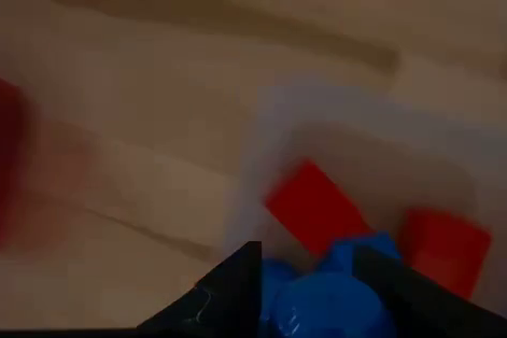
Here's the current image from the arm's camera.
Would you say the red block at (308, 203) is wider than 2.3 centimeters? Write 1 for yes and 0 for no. 1
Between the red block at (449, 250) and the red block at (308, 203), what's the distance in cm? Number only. 7.0
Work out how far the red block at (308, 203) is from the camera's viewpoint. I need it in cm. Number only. 16.3
